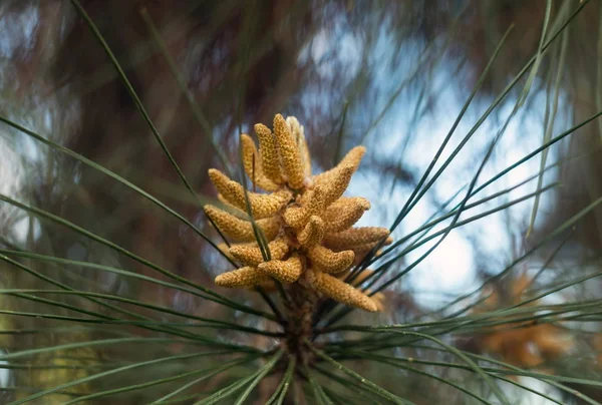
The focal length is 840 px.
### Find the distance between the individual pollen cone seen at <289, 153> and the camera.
210mm

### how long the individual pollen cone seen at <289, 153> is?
19mm

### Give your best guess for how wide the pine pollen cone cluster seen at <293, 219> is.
49mm

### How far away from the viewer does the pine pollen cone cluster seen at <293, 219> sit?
206mm

